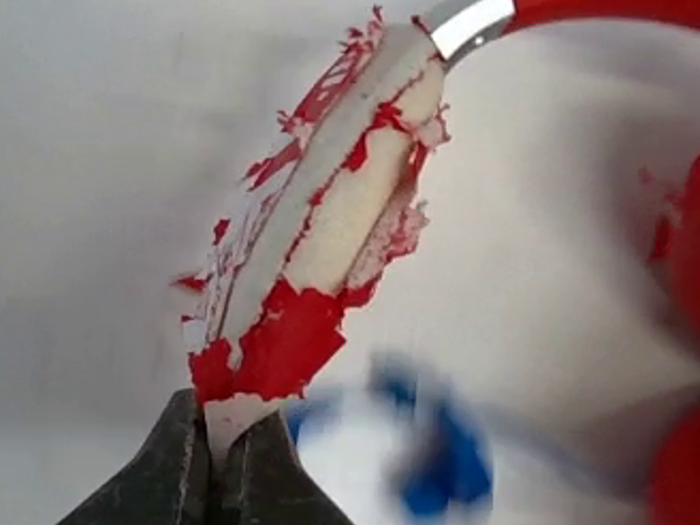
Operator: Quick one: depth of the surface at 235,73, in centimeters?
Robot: I'd say 17.7 cm.
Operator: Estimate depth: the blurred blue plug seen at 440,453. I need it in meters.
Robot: Looks like 0.201 m.
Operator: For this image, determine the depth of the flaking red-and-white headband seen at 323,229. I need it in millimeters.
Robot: It's 125 mm away.
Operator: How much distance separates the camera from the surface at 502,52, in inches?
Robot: The depth is 7.5 in.
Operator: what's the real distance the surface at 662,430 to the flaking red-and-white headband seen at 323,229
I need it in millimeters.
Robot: 135 mm or so.
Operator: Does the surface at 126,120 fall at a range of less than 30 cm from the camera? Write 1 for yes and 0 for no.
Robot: 1
